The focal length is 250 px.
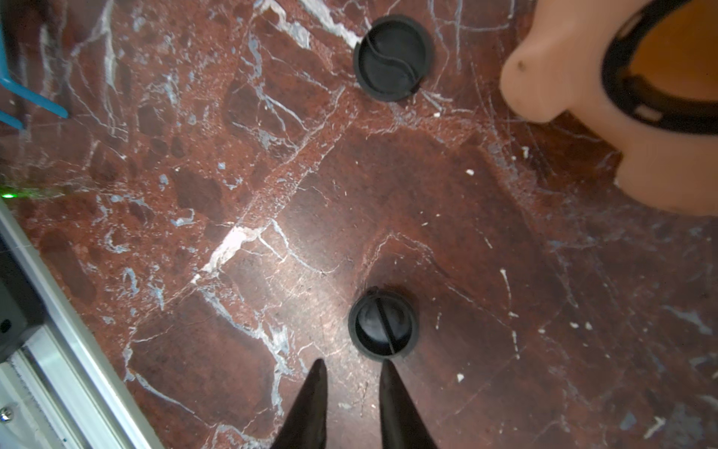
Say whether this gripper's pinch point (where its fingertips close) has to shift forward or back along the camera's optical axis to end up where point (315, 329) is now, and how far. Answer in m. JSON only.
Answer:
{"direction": "forward", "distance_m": 0.045}

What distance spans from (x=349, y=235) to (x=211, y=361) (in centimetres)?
11.1

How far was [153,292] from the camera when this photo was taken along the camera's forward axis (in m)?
0.15

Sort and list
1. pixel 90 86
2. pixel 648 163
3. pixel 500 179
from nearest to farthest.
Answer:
pixel 648 163 → pixel 500 179 → pixel 90 86

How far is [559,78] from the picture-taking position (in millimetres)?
81

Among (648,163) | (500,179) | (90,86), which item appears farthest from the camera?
(90,86)

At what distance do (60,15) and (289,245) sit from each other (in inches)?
7.47

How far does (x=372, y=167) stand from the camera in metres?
0.13

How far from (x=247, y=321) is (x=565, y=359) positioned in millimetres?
167

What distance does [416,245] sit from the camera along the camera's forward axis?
13.0cm

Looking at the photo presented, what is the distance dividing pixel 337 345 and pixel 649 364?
150 millimetres

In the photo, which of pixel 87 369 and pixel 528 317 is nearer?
pixel 528 317

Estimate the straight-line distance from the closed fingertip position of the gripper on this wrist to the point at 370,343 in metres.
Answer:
0.04

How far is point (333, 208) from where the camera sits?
13.4 cm

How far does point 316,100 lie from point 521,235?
0.395 feet

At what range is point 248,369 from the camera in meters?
0.15

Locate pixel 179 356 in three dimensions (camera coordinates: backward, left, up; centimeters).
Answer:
(-15.5, 10.5, -7.4)

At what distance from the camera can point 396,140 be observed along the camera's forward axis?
127mm

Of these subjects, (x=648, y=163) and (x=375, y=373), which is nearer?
(x=648, y=163)

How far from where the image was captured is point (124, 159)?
0.495 feet

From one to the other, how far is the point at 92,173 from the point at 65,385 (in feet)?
0.44

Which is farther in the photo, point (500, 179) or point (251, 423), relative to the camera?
point (251, 423)

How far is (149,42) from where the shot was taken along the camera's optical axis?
14.3 centimetres

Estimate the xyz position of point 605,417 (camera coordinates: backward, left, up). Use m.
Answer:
(-0.122, -0.124, -0.087)

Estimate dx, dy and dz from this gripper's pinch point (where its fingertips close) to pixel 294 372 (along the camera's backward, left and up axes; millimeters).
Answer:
(-49, 33, -27)

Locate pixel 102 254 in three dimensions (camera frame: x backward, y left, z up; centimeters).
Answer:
(-15.8, 15.6, -1.6)

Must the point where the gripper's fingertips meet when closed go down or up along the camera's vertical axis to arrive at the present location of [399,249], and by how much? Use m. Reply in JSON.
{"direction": "up", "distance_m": 0.040}
